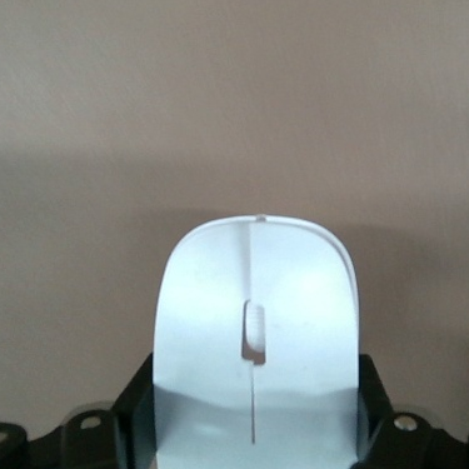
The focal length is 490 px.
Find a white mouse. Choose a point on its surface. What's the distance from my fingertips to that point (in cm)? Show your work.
Where the fingertips would meet: pixel (259, 396), depth ≈ 16.4 cm
White mouse: pixel (257, 338), depth ≈ 12.6 cm
Ahead = object depth - fingertip depth = 12.6 - 16.4 = -3.8 cm
Right of the fingertips ≈ 0.2 cm
Down from the fingertips ≈ -3.0 cm
Distance = sqrt(ahead^2 + right^2 + down^2) = sqrt((-3.8)^2 + 0.2^2 + (-3.0)^2) = 4.8 cm
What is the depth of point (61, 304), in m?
0.186
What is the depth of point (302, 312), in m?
0.127
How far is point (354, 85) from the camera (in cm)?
17.5
